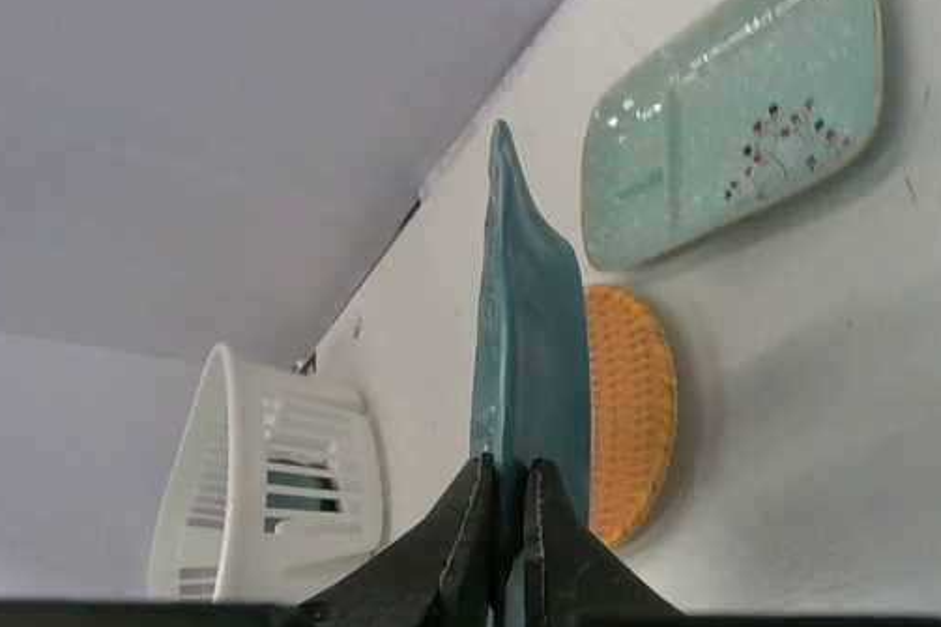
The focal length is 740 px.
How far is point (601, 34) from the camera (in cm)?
55.8
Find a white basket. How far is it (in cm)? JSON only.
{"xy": [272, 506], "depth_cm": 68.8}
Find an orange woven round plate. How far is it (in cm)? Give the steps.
Pixel: (633, 380)
Edge pixels: (629, 293), (636, 529)
Size in the image = sqrt((636 - 629)^2 + (529 - 293)^2) = 236 px
Actual size ≈ 14.1 cm
Depth = focal length * actual size / size in the image = 740 * 14.1 / 236 = 44.2 cm
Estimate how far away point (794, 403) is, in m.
0.366
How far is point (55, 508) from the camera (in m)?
0.909
